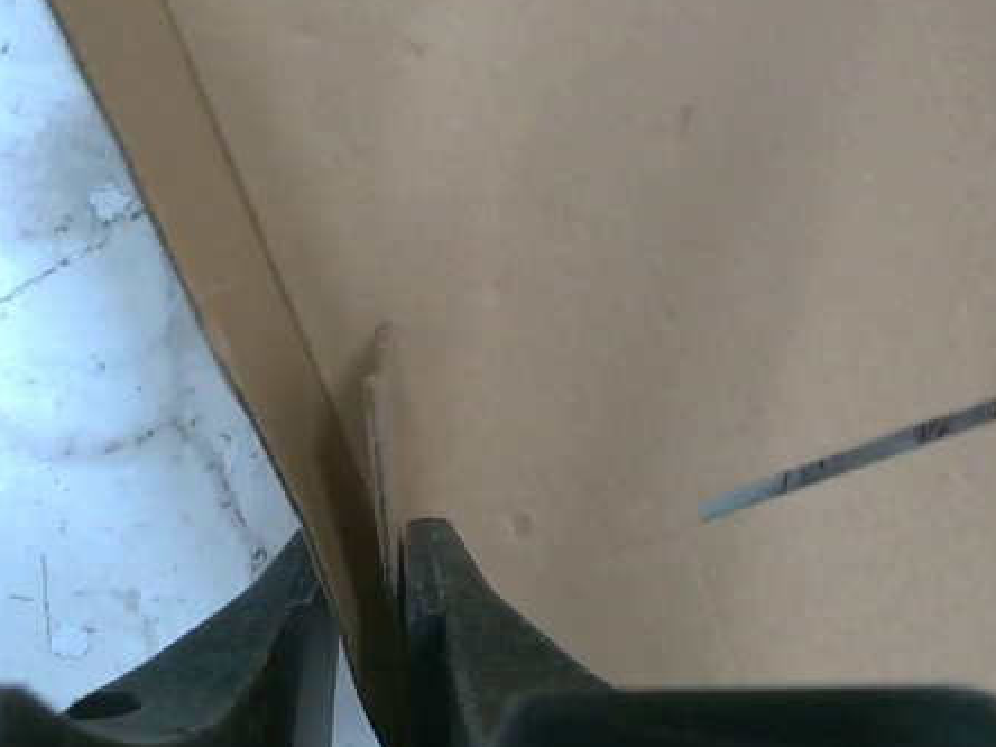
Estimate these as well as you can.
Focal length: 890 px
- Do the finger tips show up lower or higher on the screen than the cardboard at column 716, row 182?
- In the image, the finger tips appear lower than the cardboard at column 716, row 182.
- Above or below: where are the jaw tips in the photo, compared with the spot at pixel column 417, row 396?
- The jaw tips appear below the spot at pixel column 417, row 396 in the photo.
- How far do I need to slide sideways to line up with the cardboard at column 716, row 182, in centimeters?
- Should be 6.3 cm right.
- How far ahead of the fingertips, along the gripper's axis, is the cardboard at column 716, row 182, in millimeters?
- Still 55 mm.
